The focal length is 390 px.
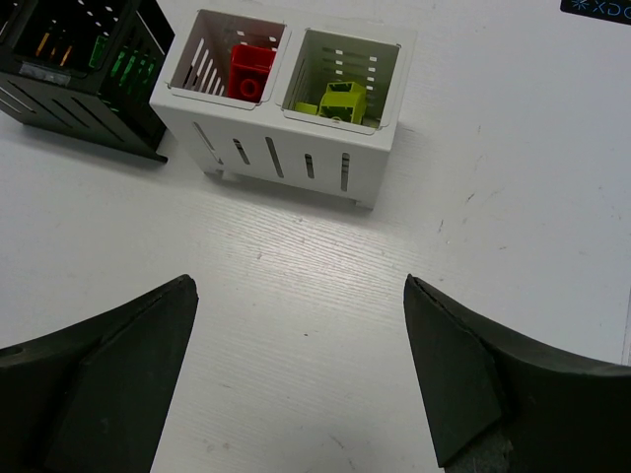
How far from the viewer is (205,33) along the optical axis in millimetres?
328

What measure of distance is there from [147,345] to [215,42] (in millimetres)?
317

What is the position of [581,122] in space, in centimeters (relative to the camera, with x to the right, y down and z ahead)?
(28.5, -12.9, 41.0)

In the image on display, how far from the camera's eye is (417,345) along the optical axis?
13.1cm

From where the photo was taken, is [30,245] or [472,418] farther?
[30,245]

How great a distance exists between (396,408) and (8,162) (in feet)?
1.641

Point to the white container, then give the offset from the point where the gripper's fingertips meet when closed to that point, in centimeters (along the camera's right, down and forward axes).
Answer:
[287, 109], offset (-1.6, -12.0, 15.2)

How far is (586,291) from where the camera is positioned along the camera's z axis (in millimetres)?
371

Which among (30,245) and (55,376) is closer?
(55,376)

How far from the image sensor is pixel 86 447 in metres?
0.079

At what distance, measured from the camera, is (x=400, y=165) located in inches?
16.15

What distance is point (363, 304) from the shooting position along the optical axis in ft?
1.245

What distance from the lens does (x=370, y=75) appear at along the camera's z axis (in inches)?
13.12

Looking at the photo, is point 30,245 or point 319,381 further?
point 30,245

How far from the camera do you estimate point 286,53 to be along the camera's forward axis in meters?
0.297

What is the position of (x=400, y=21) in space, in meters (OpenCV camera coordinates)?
(0.100, -0.260, 0.451)

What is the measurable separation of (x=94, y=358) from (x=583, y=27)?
0.568m

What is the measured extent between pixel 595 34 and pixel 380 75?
0.968ft
